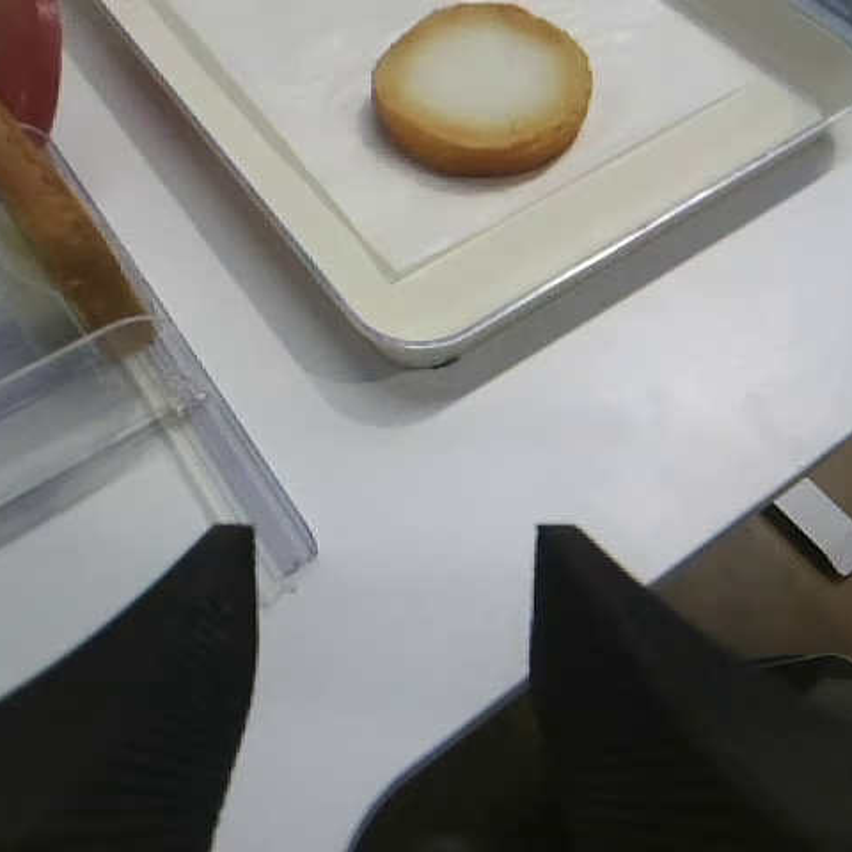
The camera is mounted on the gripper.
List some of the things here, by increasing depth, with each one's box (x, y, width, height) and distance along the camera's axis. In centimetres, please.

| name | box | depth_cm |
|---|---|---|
| round sponge cake | [373, 4, 220, 172] | 37.9 |
| white paper sheet | [167, 0, 589, 272] | 41.4 |

